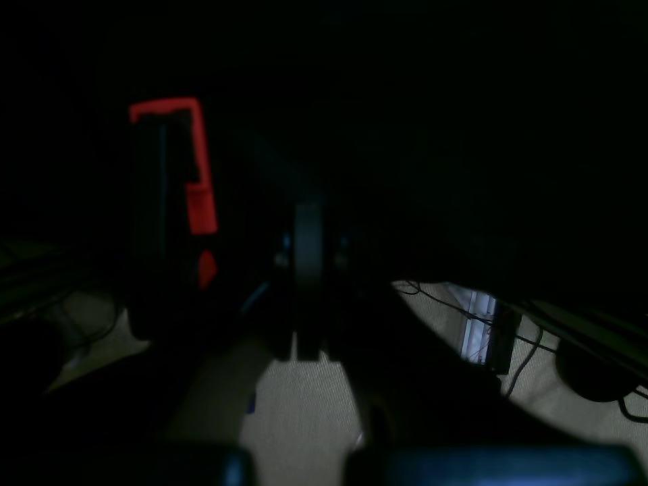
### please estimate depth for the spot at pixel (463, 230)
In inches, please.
Roughly 6.1 in.

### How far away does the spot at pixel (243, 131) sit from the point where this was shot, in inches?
Estimated at 5.9 in.

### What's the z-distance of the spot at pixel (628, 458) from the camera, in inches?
Its depth is about 1.6 in.

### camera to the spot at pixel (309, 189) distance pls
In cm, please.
15.3 cm, roughly.

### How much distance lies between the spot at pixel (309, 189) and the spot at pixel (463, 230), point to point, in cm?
About 6.6 cm apart.

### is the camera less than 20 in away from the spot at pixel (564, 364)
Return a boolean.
false

